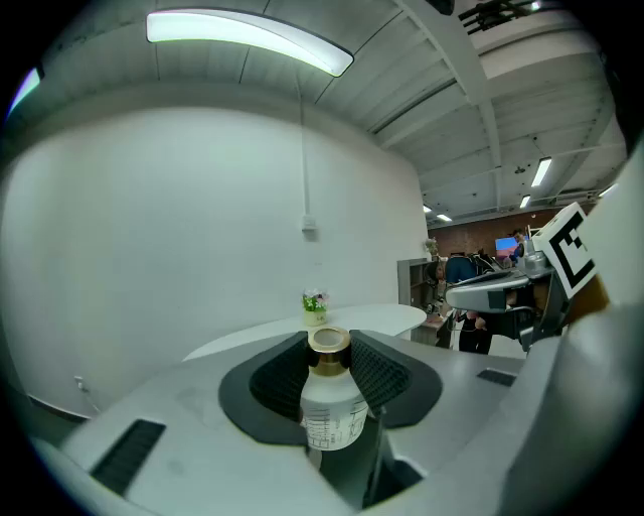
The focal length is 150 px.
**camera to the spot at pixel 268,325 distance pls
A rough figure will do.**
753 millimeters

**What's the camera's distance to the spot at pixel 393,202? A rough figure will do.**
1535 millimeters

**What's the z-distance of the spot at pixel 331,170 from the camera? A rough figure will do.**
1111 millimeters

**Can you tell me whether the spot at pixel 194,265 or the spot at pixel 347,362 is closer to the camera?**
the spot at pixel 347,362

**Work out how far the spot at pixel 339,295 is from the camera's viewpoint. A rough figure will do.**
1061 millimeters

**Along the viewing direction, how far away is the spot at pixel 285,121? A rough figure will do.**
924 millimeters

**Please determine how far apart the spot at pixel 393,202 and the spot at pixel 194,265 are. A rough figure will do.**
1805 millimeters

